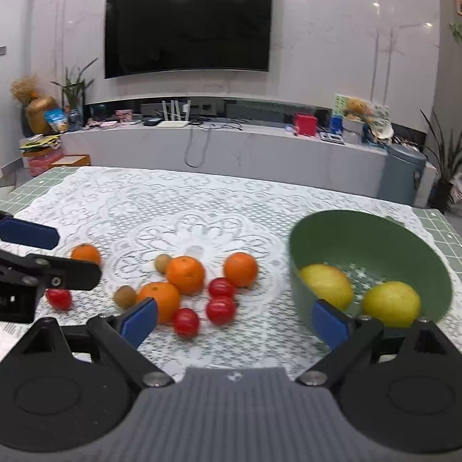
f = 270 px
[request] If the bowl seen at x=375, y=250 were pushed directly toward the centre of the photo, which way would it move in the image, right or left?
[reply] Left.
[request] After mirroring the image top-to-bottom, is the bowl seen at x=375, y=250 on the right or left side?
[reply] Right.
